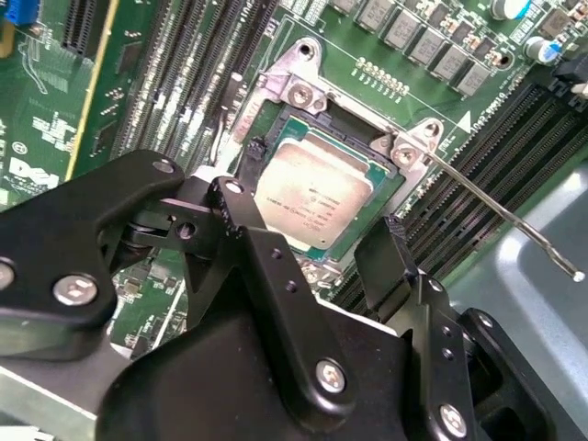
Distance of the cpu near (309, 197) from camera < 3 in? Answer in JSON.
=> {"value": false}
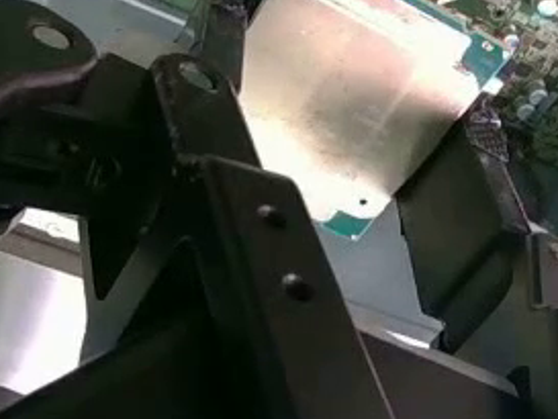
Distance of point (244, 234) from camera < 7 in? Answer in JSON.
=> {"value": true}
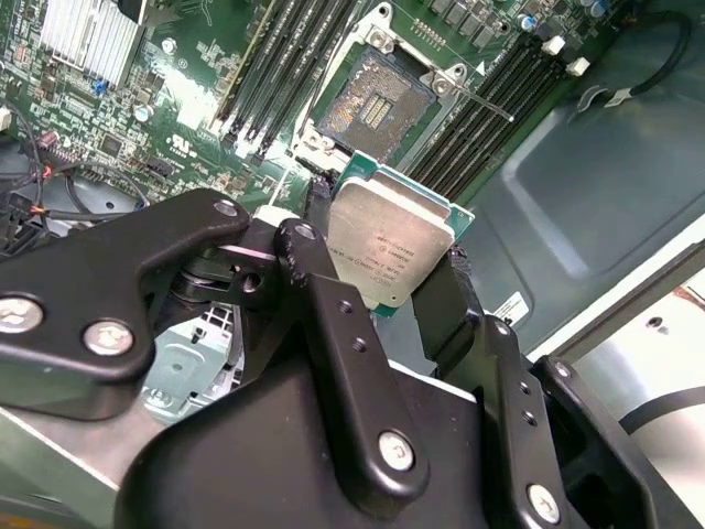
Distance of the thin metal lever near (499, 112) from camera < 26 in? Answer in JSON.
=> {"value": true}
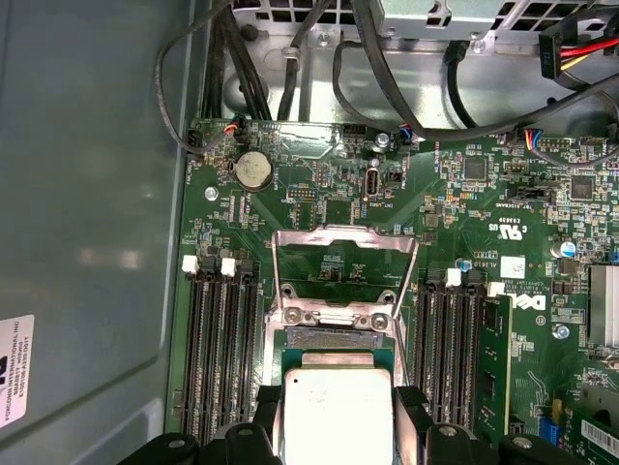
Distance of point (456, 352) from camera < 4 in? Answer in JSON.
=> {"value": false}
